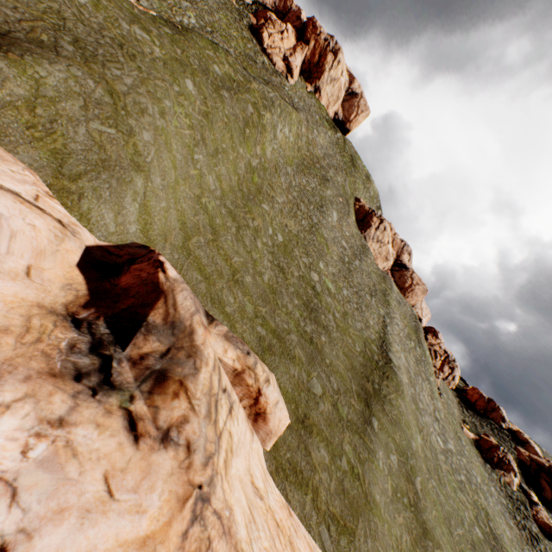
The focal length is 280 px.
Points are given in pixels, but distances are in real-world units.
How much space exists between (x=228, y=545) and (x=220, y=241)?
1609 cm

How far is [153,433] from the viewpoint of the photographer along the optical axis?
756 cm

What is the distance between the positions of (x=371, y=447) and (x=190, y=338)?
54.7ft

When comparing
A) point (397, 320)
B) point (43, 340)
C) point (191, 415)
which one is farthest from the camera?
point (397, 320)

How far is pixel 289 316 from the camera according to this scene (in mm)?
22375

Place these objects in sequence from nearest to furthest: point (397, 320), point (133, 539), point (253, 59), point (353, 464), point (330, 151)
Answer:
point (133, 539) < point (353, 464) < point (397, 320) < point (253, 59) < point (330, 151)

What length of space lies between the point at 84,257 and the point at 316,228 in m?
29.5

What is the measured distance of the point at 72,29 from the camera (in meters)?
14.2

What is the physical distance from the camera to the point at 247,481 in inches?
385

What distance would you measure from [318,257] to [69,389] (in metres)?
28.5

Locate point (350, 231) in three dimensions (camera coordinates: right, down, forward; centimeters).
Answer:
(1323, -788, 4894)

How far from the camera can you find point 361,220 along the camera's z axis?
186 ft

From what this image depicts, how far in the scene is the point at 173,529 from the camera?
6.36 m

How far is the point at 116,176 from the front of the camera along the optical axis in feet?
41.6

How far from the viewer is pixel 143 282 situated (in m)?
10.2

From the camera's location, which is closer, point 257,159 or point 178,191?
point 178,191

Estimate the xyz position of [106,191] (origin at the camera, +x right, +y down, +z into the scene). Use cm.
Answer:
(-747, -375, 1217)

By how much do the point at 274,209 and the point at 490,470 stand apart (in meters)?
48.3

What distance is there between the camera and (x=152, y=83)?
667 inches

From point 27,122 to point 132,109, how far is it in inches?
211

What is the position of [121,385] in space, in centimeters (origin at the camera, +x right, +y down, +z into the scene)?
(-440, 312, 784)

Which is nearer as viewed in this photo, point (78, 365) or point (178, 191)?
point (78, 365)

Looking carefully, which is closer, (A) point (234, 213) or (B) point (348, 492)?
(B) point (348, 492)
